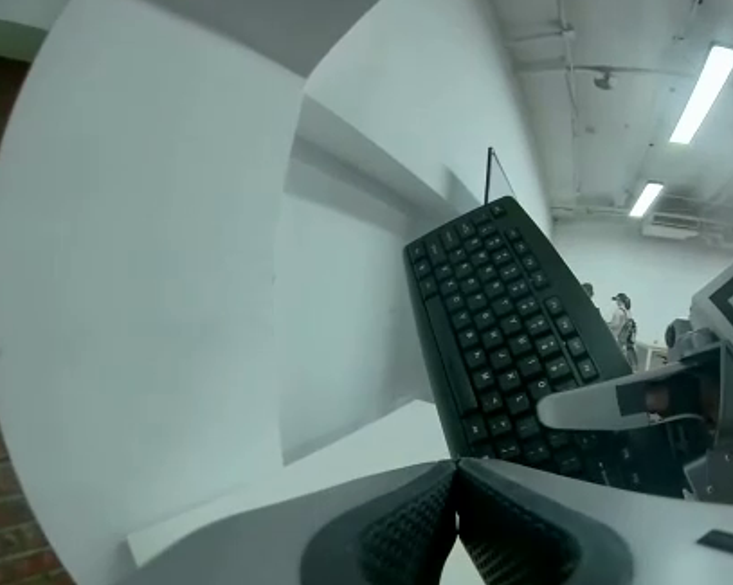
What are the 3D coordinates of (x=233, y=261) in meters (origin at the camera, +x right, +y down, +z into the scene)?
(-0.201, -0.048, 0.418)

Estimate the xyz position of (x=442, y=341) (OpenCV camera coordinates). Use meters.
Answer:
(0.063, 0.041, 0.222)

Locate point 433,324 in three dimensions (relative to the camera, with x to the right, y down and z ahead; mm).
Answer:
(58, 28, 235)

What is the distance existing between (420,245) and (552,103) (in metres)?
2.900

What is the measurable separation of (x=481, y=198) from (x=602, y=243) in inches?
164.26

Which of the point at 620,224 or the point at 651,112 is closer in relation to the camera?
the point at 651,112

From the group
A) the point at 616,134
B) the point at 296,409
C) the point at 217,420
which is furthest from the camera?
the point at 616,134

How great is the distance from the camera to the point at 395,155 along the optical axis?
2.391 ft

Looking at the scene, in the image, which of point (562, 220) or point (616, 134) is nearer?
point (616, 134)

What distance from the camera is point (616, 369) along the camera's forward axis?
0.130 metres

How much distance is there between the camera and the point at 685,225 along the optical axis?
2543mm

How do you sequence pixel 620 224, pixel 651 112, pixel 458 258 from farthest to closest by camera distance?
pixel 620 224, pixel 651 112, pixel 458 258

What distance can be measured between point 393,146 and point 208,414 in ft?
2.403

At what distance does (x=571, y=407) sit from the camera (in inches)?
4.79

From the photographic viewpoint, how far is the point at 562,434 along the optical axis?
129 millimetres

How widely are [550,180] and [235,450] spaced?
4.380 m

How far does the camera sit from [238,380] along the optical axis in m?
0.421

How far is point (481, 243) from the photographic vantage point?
9.72 inches

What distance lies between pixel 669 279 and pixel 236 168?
18.225ft

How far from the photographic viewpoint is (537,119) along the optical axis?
2222 millimetres

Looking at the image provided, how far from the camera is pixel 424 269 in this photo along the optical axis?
27.3cm

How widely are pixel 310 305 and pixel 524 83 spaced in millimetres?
2609
